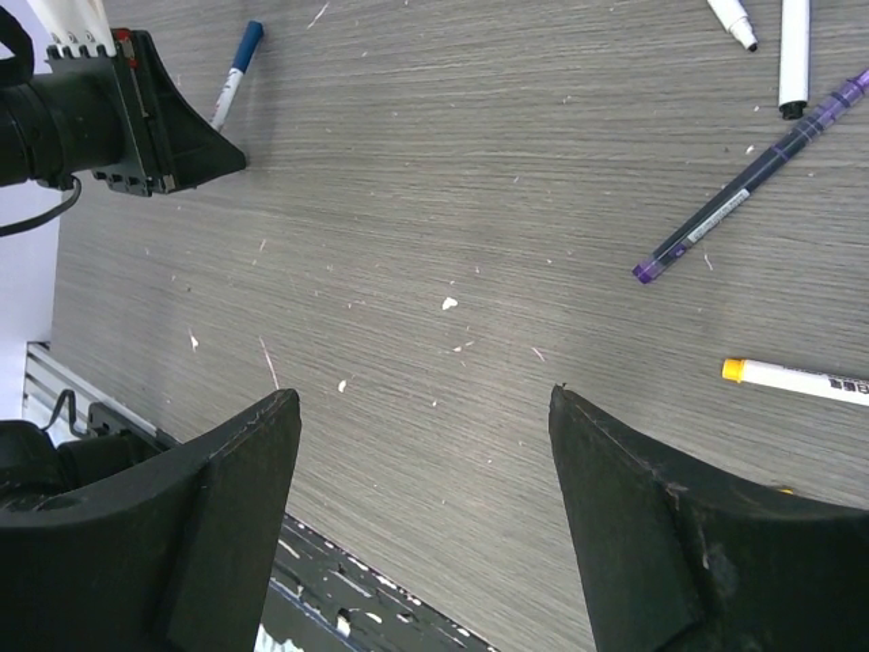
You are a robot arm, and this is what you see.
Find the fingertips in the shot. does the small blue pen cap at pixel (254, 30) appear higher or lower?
higher
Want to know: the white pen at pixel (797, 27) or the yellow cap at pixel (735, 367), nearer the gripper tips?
yellow cap
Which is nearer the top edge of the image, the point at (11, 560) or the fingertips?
the fingertips
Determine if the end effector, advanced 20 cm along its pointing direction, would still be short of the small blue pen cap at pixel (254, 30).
yes
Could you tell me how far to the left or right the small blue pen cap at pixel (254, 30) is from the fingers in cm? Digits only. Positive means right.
-13
